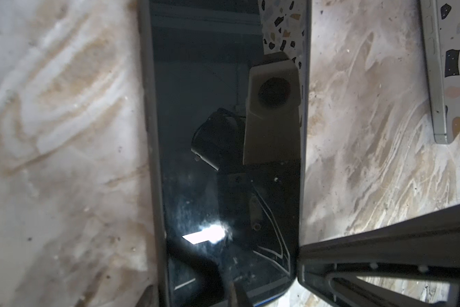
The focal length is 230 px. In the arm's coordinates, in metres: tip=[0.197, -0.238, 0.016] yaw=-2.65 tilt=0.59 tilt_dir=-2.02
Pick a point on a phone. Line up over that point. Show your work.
Phone: at (223, 5)
Where the gripper would land: (188, 293)
Gap right in the image ≈ 0.017 m
Gap up in the image ≈ 0.111 m
Image right, in the arm's axes = (cos(yaw), sin(yaw)) = (cos(-2.65), sin(-2.65)) = (-0.882, -0.472)
Image up, in the arm's axes = (-sin(yaw), cos(yaw)) = (0.472, -0.882)
Move = gap right × image right + gap up × image up = 0.017 × (-0.882, -0.472) + 0.111 × (0.472, -0.882) = (0.037, -0.106) m
Goal = tip + move = (0.197, -0.238) + (0.037, -0.106) = (0.234, -0.344) m
Length of the move = √(0.037² + (-0.106)²) = 0.112 m
Lined up before the move (within 0.02 m)? 0.112 ≥ 0.02, so no
